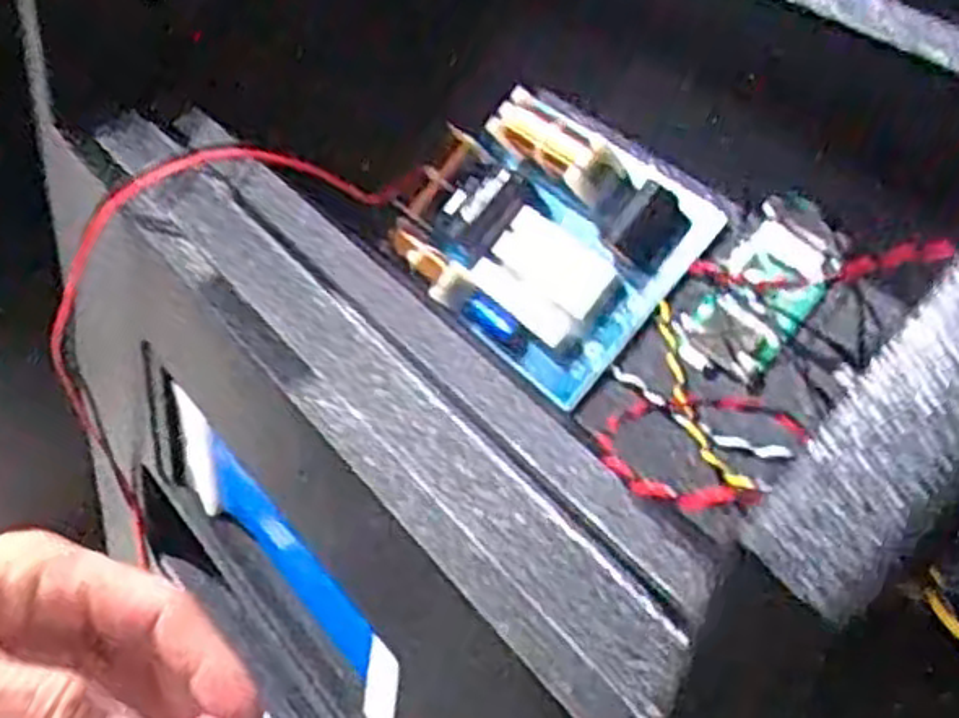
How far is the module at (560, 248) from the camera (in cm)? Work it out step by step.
Edges: (636, 144), (473, 335)
Actual span ≈ 12.5 cm
Apparent span = √((636 − 473)² + (335 − 144)²) = 251 px
Focal length ≈ 1020 px
Distance = focal length × actual span / apparent span = 1020 × 12.5 / 251 = 50.8 cm
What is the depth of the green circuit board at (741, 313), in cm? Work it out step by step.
Edges: (818, 206), (691, 368)
Actual span ≈ 8.9 cm
Apparent span = √((818 − 691)² + (368 − 206)²) = 206 px
Distance = focal length × actual span / apparent span = 1020 × 8.9 / 206 = 44.1 cm
